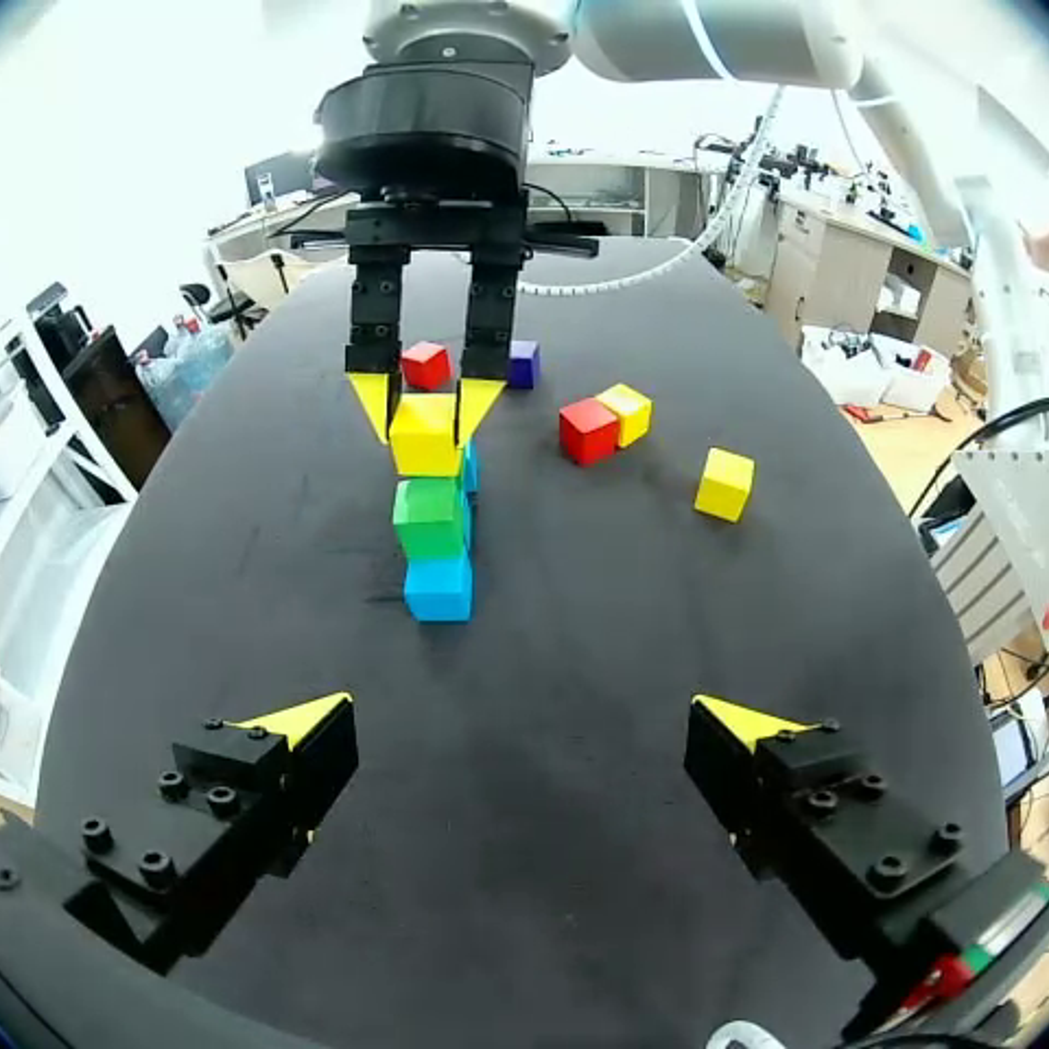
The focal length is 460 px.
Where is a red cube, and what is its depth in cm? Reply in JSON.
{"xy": [588, 431], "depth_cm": 29.6}
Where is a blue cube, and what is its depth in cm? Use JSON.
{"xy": [438, 584], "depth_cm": 22.9}
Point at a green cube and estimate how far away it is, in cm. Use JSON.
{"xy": [427, 512], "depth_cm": 22.0}
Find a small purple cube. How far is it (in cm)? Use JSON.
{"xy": [525, 361], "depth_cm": 35.7}
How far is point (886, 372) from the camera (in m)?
1.43
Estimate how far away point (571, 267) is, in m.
0.56
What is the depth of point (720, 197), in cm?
190.3
